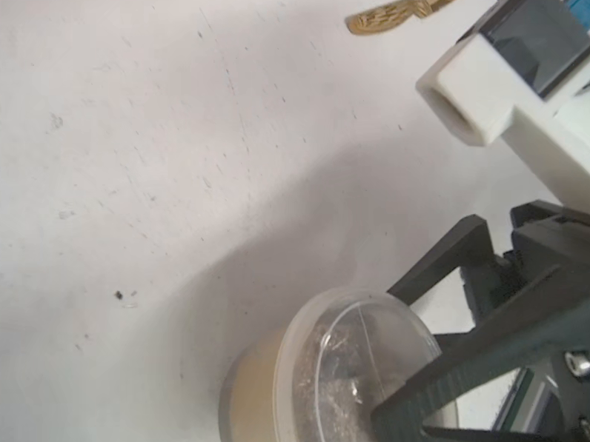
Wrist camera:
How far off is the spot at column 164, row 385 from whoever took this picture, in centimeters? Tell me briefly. From the viewpoint of this photo, the spot at column 164, row 385 is 19.3 cm away.
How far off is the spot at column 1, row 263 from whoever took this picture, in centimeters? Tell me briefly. From the viewpoint of this photo, the spot at column 1, row 263 is 16.7 cm away.
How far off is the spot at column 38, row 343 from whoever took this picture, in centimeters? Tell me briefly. From the viewpoint of this photo, the spot at column 38, row 343 is 16.8 cm away.
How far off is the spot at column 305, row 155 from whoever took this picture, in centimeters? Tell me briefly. From the viewpoint of this photo, the spot at column 305, row 155 is 28.3 cm away.
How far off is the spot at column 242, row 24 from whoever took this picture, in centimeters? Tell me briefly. From the viewpoint of this photo, the spot at column 242, row 24 is 28.2 cm away.
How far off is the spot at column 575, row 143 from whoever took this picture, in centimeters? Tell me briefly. From the viewpoint of this photo, the spot at column 575, row 143 is 17.0 cm away.
